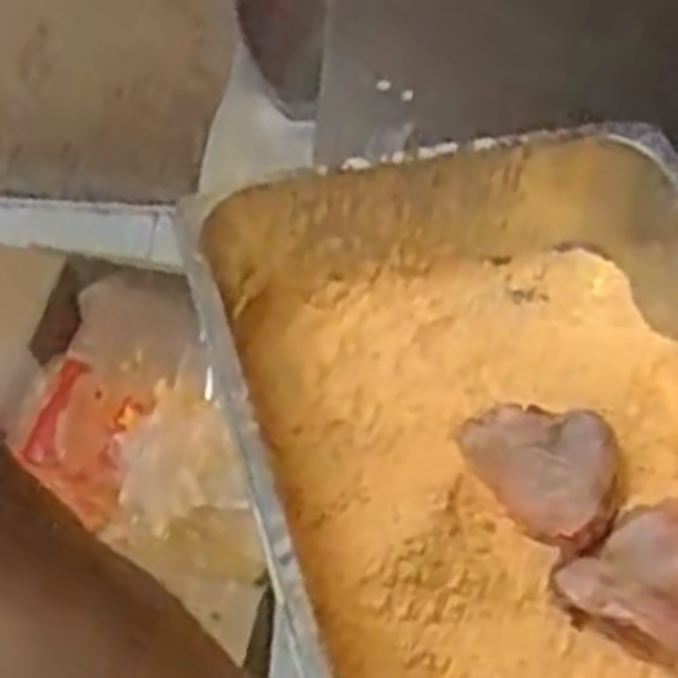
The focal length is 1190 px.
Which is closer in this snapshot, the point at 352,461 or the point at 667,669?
the point at 667,669

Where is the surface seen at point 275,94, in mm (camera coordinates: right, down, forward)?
(-103, -396, 1960)

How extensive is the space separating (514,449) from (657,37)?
35.05 inches

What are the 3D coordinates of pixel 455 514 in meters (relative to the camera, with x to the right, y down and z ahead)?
(0.067, 0.102, 0.692)

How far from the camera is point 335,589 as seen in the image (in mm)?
659

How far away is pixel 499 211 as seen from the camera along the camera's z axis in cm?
82.8

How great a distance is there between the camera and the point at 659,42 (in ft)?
4.75

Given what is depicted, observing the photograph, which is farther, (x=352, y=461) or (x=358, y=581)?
(x=352, y=461)

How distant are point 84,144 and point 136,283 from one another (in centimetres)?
23.2

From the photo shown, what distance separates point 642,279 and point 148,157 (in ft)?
3.18

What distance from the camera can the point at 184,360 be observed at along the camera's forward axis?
1.59 meters

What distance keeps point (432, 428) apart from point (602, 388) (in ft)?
0.38

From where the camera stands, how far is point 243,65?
6.647 ft

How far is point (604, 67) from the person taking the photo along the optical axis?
153.4 centimetres

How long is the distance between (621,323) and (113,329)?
916 millimetres

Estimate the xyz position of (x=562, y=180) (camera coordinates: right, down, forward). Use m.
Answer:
(0.156, -0.111, 0.857)

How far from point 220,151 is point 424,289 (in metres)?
1.31

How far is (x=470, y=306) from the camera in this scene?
0.85 metres

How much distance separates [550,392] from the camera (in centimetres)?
78.0

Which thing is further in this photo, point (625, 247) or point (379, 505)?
point (625, 247)

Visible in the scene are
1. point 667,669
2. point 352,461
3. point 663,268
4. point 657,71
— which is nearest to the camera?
point 667,669

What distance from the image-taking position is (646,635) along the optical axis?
655 millimetres

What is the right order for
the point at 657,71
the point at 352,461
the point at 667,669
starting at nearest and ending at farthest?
1. the point at 667,669
2. the point at 352,461
3. the point at 657,71
